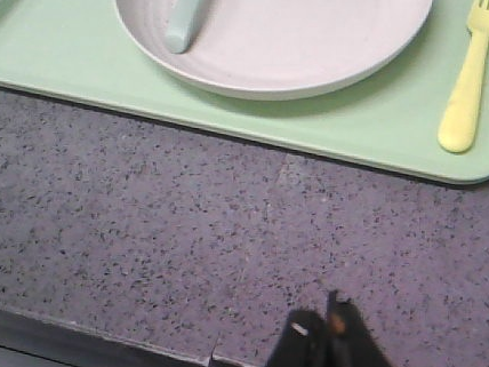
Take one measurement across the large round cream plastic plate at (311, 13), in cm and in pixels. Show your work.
Actual span ≈ 20.5 cm
Opposite edges: (120, 17), (425, 17)
Span in the image = 425 - 120 = 305 px
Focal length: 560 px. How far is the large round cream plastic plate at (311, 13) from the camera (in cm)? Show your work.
Distance = focal length * actual span / span in the image = 560 * 20.5 / 305 = 37.6 cm
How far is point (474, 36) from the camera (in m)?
0.397
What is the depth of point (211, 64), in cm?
38.8
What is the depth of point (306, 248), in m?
0.318
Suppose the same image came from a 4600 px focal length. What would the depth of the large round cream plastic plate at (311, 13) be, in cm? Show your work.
Distance = focal length * actual span / span in the image = 4600 * 20.5 / 305 = 309.2 cm
